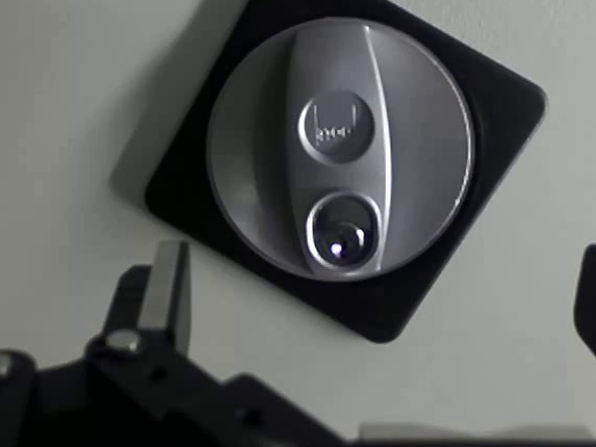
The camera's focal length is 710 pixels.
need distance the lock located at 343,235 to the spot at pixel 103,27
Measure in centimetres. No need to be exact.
10 centimeters

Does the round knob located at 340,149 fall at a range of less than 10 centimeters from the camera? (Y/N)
N

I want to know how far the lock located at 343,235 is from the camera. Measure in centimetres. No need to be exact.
22 centimeters

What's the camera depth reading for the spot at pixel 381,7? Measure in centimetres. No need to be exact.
22 centimeters

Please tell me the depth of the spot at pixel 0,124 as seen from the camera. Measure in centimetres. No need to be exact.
23 centimeters

